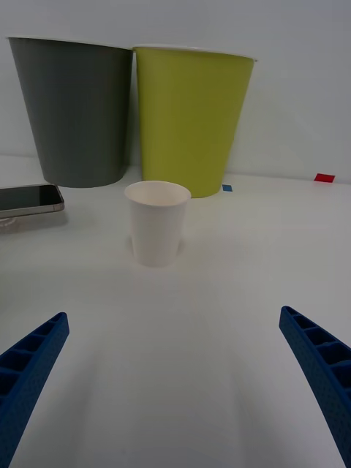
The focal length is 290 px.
Whats the length of the white paper cup located at [157, 221]
(in mm)
=> 101 mm
teleop here, will the white paper cup located at [157, 221] fit between the pads at 100 mm open?
=> Yes
Guess how far the white paper cup located at [157, 221] is from the lens. (in mm)
=> 290 mm
